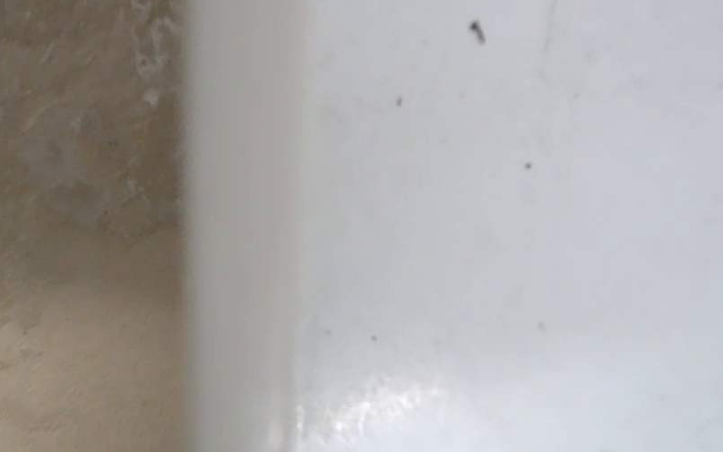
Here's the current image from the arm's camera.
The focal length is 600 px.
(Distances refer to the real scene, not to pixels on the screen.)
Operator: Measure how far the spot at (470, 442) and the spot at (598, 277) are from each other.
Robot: approximately 0.040 meters
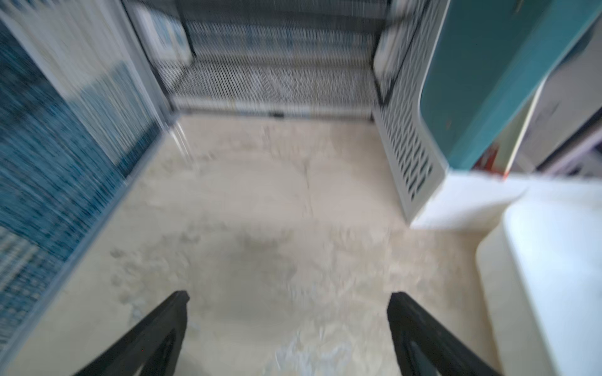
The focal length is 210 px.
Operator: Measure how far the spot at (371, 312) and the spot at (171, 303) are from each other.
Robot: approximately 0.179 meters
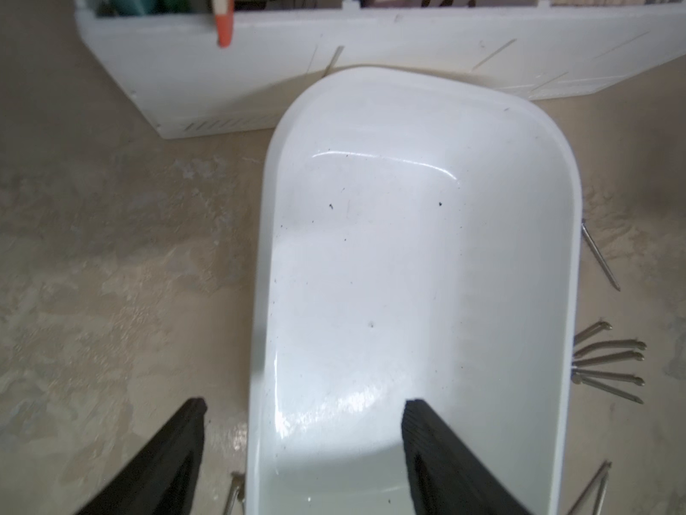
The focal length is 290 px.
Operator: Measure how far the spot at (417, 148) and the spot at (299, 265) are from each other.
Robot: approximately 0.104 meters
